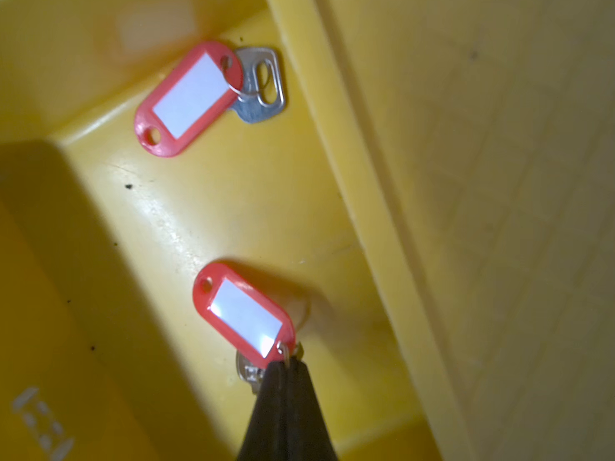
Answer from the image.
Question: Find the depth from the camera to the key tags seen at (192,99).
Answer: about 10.7cm

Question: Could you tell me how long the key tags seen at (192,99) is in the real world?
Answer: about 4.9cm

